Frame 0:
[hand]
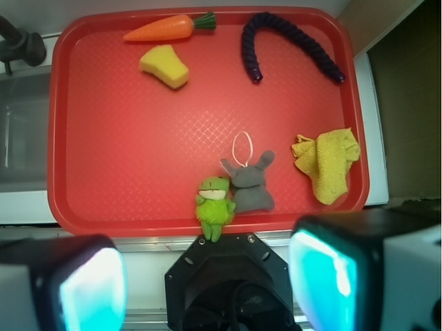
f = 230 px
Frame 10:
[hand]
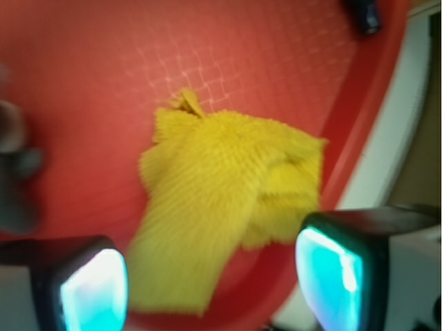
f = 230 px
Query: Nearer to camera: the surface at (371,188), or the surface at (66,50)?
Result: the surface at (66,50)
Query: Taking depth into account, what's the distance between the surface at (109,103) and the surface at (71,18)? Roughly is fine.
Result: 5 cm
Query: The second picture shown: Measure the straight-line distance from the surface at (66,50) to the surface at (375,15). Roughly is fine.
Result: 18 cm
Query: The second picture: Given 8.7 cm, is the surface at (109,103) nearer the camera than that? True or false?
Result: false
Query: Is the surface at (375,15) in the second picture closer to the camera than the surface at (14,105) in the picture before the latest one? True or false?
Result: true
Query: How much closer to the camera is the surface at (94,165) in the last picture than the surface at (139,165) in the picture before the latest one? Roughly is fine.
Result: 18 cm
